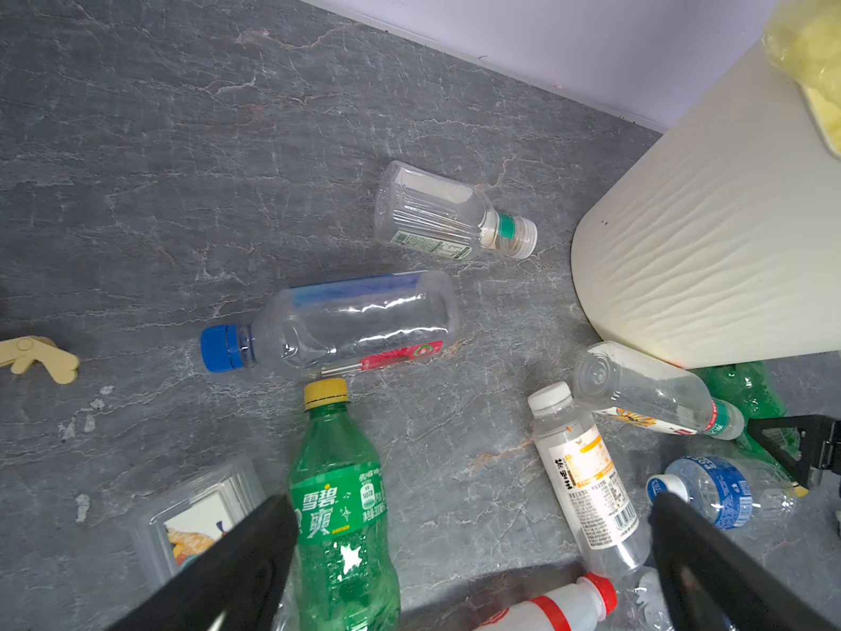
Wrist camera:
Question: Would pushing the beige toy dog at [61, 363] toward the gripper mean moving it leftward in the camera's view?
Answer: no

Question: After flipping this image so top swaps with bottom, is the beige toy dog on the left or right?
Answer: left

